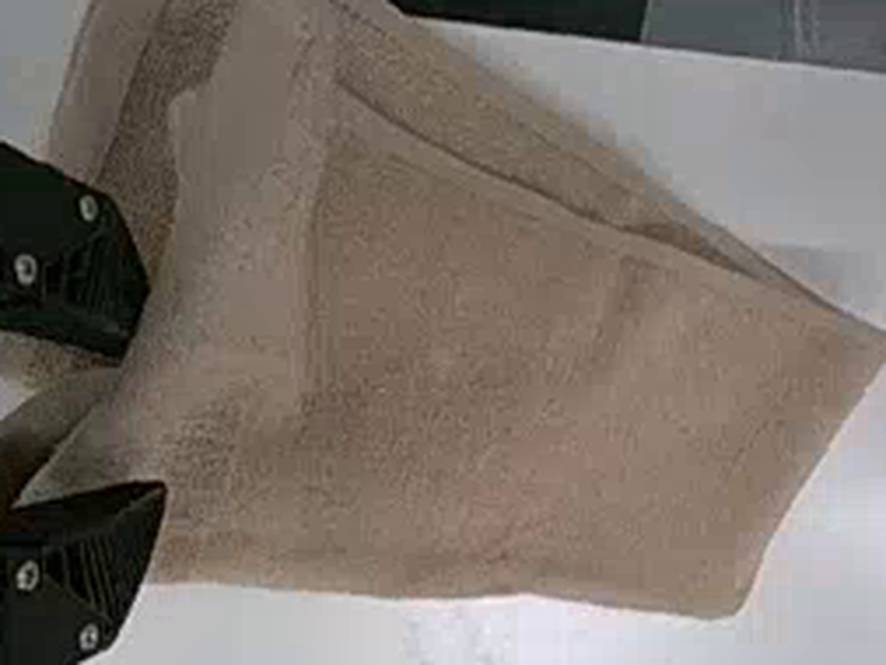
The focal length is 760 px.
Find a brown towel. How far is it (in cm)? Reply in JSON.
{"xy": [478, 386], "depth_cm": 30.2}
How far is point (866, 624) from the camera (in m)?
0.521
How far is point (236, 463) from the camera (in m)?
0.265
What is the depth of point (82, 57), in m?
0.222
